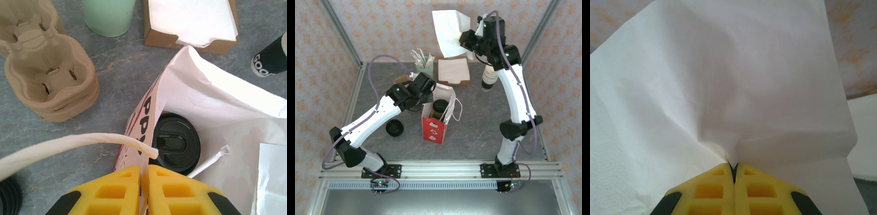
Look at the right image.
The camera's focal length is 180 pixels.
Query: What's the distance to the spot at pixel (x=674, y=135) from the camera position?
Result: Approximately 10.0 centimeters.
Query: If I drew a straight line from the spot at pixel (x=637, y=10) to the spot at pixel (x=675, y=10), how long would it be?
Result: Approximately 44.0 centimeters.
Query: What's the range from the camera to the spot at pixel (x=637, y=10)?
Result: Approximately 44.2 centimeters.
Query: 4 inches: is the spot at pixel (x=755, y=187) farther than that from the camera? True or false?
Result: False.
